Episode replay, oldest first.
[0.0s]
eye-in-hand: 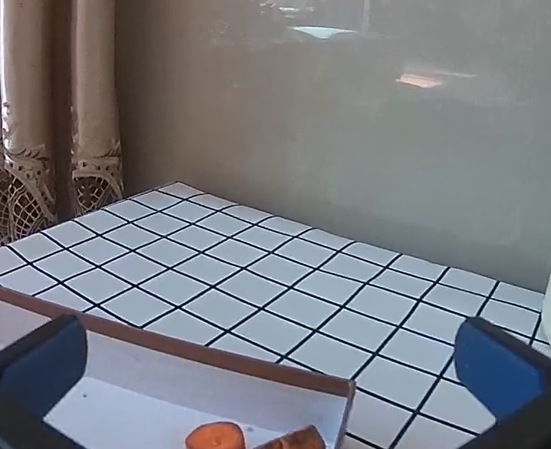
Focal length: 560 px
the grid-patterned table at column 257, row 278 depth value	46.7 centimetres
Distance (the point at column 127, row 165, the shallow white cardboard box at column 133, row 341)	46.4 centimetres
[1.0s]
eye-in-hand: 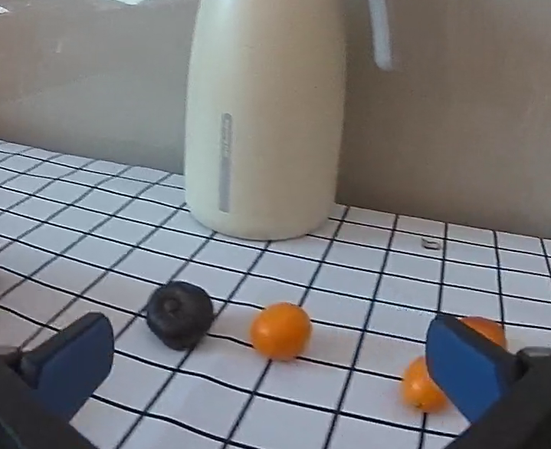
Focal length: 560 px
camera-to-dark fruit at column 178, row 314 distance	33.5 centimetres
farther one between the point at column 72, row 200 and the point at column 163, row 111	The point at column 163, row 111
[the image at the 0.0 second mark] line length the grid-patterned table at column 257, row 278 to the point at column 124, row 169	34.9 centimetres
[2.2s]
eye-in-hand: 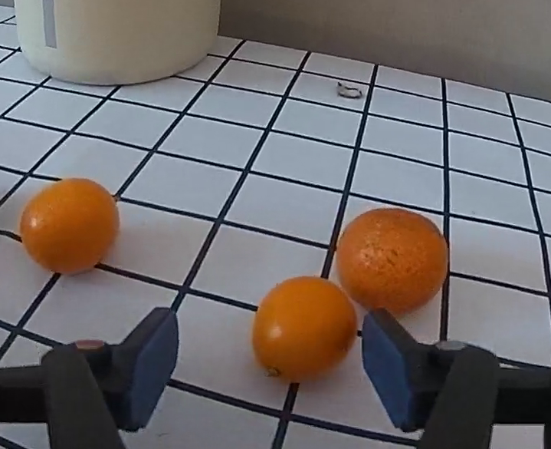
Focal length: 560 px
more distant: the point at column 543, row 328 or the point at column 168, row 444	The point at column 543, row 328
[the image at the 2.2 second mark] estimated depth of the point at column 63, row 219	18.8 centimetres
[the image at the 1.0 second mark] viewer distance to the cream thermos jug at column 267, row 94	41.8 centimetres
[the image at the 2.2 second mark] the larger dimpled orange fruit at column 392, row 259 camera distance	18.4 centimetres
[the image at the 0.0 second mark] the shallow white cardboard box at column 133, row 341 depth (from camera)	30.7 centimetres
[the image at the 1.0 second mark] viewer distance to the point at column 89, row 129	63.5 centimetres
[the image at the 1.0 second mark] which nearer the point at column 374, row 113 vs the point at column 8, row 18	The point at column 374, row 113
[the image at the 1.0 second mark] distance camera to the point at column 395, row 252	46.7 centimetres
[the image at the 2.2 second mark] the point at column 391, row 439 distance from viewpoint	16.4 centimetres
